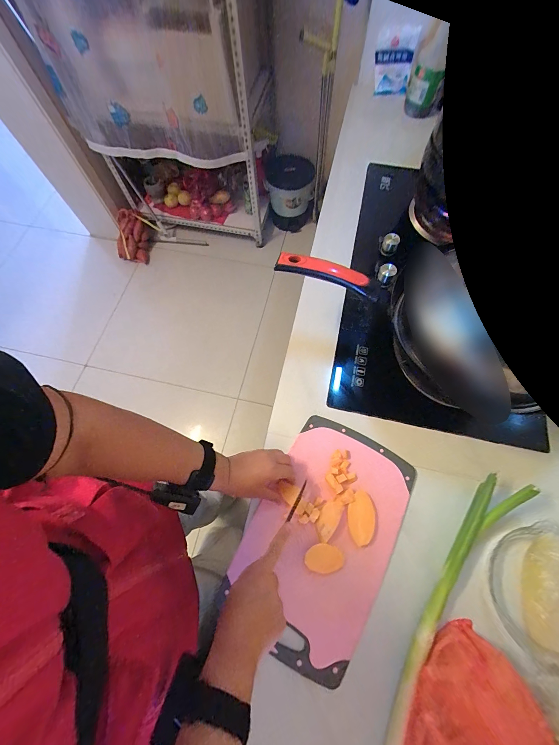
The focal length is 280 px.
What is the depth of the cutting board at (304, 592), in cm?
45.9
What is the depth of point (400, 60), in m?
0.803
